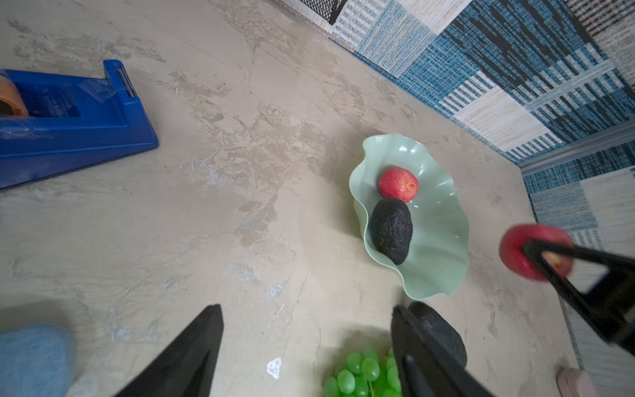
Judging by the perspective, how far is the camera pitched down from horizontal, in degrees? roughly 55 degrees
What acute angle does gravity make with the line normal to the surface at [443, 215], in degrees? roughly 58 degrees
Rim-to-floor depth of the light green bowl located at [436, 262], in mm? roughly 59 mm
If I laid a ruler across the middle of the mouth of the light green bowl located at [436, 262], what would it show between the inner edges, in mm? roughly 211 mm
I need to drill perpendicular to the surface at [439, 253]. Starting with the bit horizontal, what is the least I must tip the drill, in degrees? roughly 30 degrees
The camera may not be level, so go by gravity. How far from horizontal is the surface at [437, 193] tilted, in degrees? roughly 58 degrees
